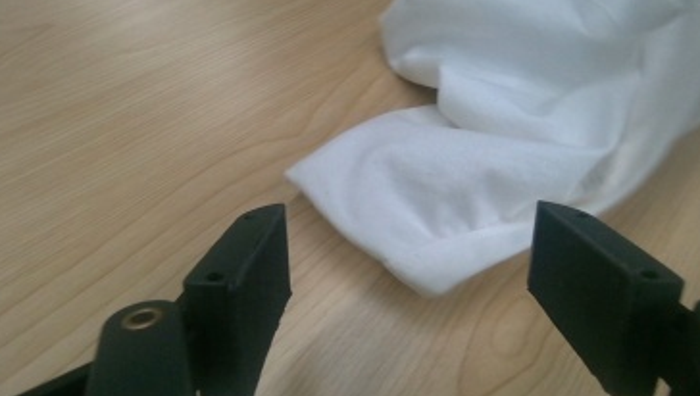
Operator: What's the extra depth of point (x=162, y=50) beyond point (x=491, y=318)?
Robot: 3.4 inches
Operator: Give me the range from the camera to point (x=106, y=83).
Robot: 8.3 inches
Operator: What distance is point (x=495, y=100) from the camera at?
Robot: 7.2 inches
Operator: Camera distance of point (x=295, y=25)?
Robot: 9.7 inches
Operator: How far does the camera sit from point (x=541, y=33)?
Robot: 7.3 inches
Operator: What distance separates point (x=174, y=75) from the camera?
Robot: 8.5 inches
Operator: What is the true 3D distance from point (x=174, y=75) to point (x=491, y=318)?
Robot: 7.3 inches
